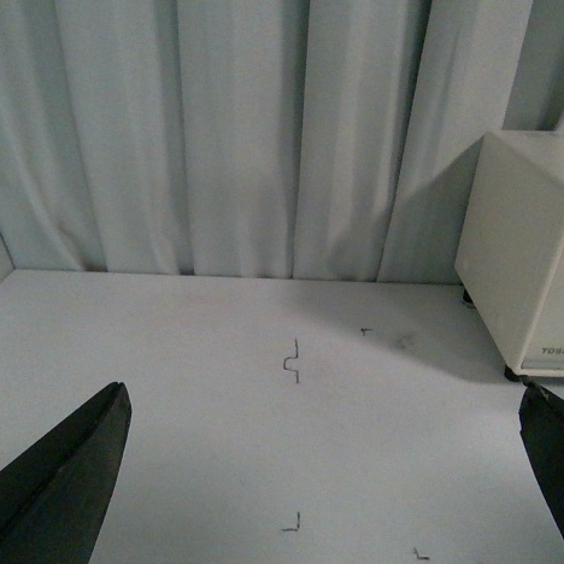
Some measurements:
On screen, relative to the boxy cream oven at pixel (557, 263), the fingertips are lower.
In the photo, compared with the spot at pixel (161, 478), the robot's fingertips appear higher.
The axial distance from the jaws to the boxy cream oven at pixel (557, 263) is 26.6 centimetres.
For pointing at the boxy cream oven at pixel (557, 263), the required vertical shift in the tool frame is down.
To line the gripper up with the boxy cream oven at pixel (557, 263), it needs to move 22.3 centimetres right.
